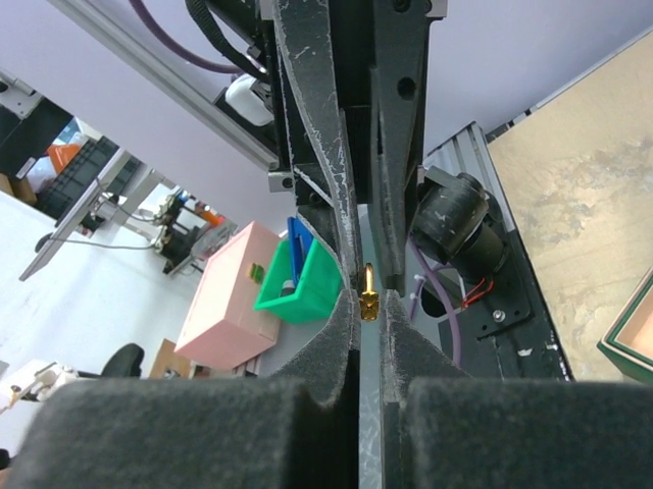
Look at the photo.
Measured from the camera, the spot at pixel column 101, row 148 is 243.4 cm away.
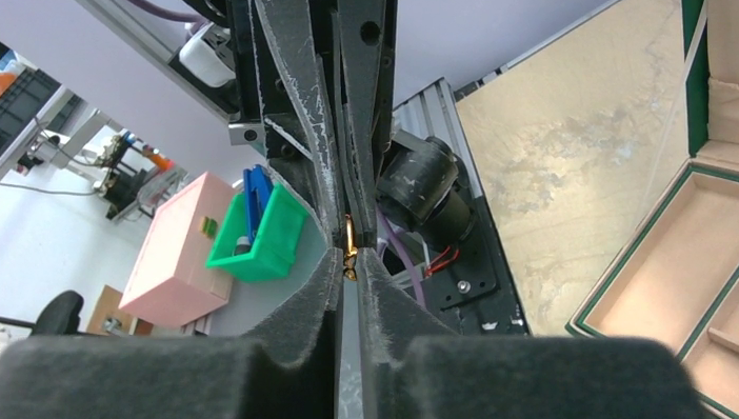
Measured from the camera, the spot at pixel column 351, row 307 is 9.9 cm away.
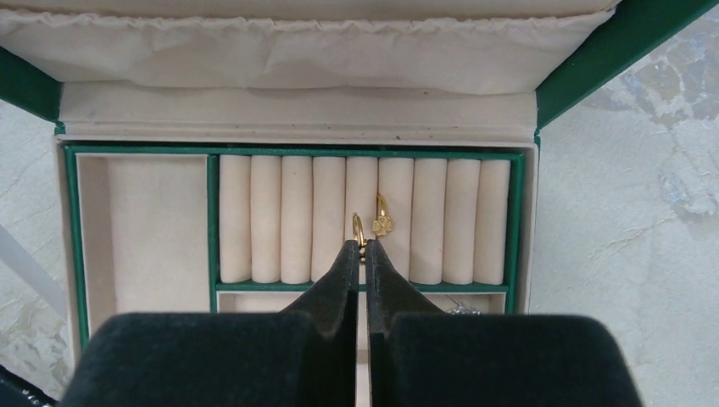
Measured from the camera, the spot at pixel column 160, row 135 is 16.7 cm away.
